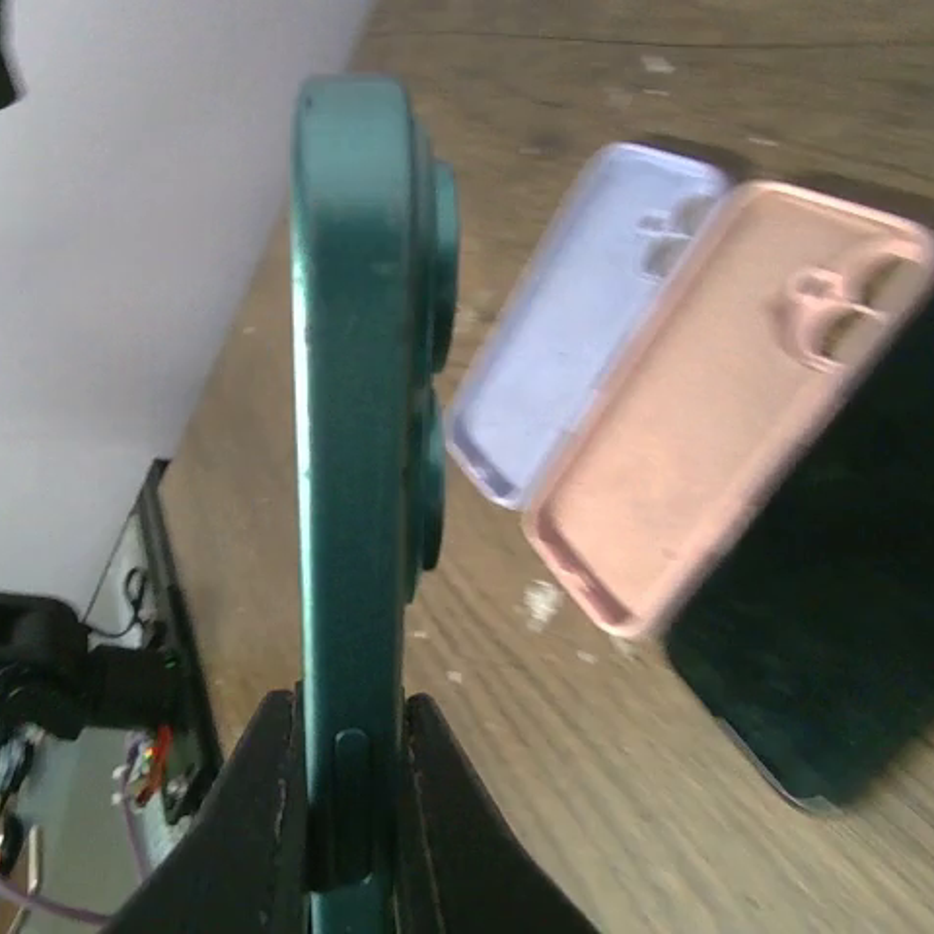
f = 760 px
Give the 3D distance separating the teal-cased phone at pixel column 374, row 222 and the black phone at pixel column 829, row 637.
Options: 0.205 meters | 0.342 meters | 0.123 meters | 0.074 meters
0.205 meters
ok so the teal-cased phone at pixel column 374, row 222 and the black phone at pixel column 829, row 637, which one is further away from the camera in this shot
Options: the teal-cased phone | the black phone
the black phone
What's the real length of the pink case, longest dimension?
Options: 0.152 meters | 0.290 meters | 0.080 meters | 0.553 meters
0.152 meters
